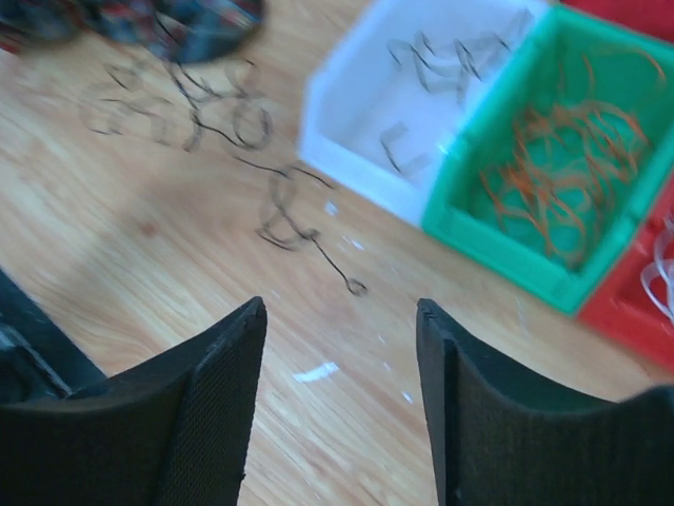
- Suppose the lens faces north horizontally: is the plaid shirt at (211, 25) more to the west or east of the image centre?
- West
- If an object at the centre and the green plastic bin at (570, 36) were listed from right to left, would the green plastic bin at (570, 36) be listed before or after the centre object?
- Before
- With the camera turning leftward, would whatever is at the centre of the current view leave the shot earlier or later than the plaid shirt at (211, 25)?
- Earlier
